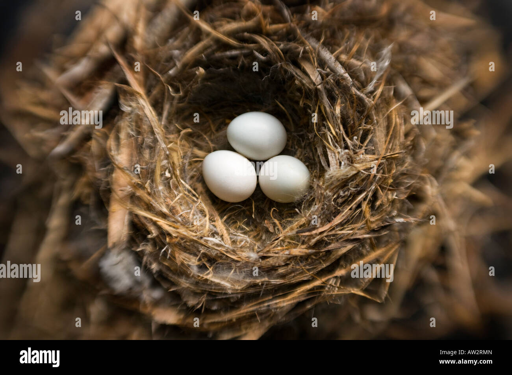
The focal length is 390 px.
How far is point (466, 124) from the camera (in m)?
0.107
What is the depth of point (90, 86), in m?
0.102
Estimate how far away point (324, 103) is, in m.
0.111
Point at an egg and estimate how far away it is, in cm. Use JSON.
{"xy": [257, 135], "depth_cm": 11.9}
